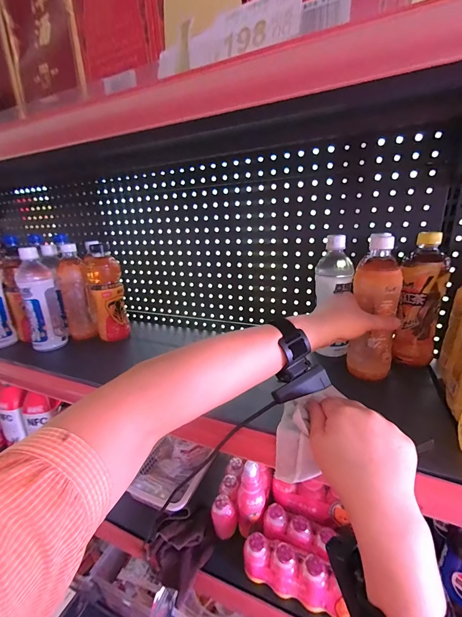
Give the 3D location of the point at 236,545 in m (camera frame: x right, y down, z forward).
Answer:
(0.010, 0.457, 0.527)

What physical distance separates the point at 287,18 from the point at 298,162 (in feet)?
0.91

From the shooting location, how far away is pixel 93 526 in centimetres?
20.7

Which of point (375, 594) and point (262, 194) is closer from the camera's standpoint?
point (375, 594)

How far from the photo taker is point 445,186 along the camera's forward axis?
0.42 m

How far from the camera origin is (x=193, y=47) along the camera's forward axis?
10.47 inches

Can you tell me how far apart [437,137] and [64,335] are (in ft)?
2.55

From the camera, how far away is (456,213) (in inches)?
16.79

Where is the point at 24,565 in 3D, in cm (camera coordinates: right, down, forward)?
(-12.1, 15.0, 16.0)

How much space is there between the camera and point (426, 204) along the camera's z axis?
1.431ft

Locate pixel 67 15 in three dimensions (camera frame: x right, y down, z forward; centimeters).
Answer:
(-20.3, -36.3, 34.0)

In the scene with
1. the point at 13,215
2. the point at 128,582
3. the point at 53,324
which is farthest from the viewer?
the point at 13,215

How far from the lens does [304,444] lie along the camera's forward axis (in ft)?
1.00

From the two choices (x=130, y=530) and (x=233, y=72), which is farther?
(x=130, y=530)

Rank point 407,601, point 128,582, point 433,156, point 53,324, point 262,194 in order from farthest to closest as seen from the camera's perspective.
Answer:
point 128,582
point 53,324
point 262,194
point 433,156
point 407,601

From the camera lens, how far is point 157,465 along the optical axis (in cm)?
69.8

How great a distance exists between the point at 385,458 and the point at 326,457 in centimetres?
5.1

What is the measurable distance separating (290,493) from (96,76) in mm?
737

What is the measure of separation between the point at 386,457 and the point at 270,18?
39.2 cm

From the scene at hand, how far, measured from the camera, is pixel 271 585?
0.45m

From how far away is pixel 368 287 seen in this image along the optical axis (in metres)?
0.39

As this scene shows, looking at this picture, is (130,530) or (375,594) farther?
(130,530)

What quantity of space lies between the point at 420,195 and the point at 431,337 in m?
0.23
